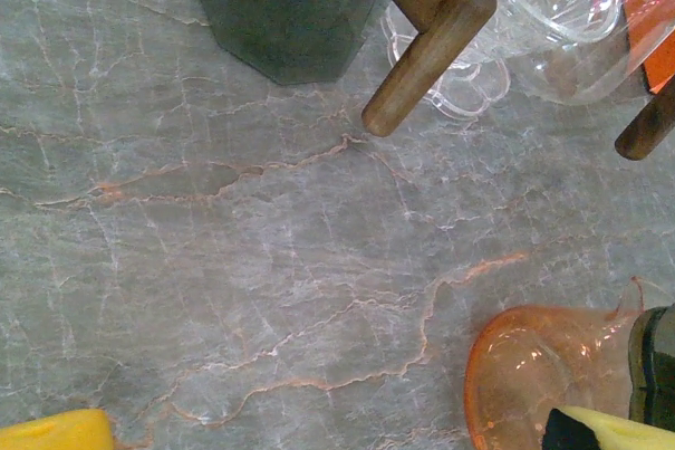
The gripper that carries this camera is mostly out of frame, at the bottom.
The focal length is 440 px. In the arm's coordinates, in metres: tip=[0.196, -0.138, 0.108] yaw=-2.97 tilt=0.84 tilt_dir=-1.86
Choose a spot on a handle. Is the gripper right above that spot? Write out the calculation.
Handle: at (662, 114)
Spot straight below the gripper: (220, 415)
Gap right in the image ≈ 0.250 m
Gap up in the image ≈ 0.173 m
Image right, in the arm's axes = (cos(yaw), sin(yaw)) = (cos(-2.97), sin(-2.97)) = (-0.985, -0.171)
Image up, in the arm's axes = (-sin(yaw), cos(yaw)) = (0.171, -0.985)
Move = gap right × image right + gap up × image up = 0.250 × (-0.985, -0.171) + 0.173 × (0.171, -0.985) = (-0.217, -0.213) m
New position = tip + move = (0.196, -0.138) + (-0.217, -0.213) = (-0.021, -0.351) m
Length of the move = √((-0.217)² + (-0.213)²) = 0.304 m
Lined up (within 0.02 m)? 0.304 ≥ 0.02, so no
